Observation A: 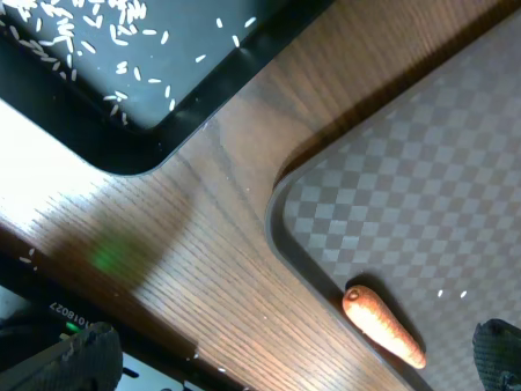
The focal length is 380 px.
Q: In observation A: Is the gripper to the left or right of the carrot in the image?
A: left
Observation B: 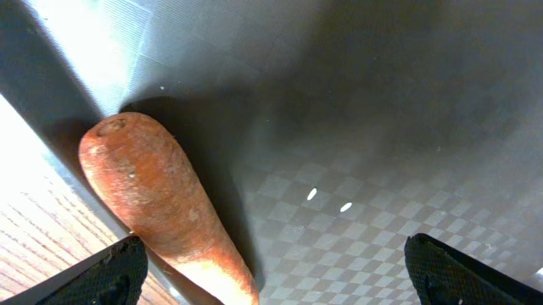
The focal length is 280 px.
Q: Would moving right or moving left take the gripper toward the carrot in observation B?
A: left
